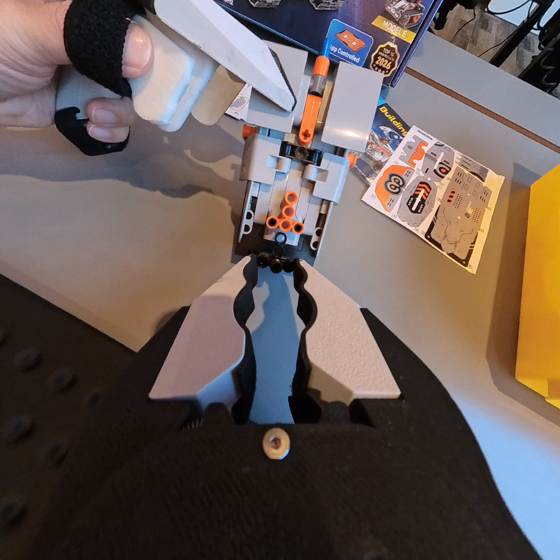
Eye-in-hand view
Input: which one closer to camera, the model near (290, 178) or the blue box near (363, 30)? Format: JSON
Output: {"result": "model"}
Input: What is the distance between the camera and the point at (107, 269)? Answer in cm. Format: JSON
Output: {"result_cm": 16.7}
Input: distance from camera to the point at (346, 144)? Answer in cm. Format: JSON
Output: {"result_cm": 12.2}
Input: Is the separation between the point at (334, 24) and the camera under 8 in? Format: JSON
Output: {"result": false}
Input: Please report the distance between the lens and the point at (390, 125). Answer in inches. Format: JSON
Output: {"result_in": 11.5}
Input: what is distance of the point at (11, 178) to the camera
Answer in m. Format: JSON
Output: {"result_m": 0.179}
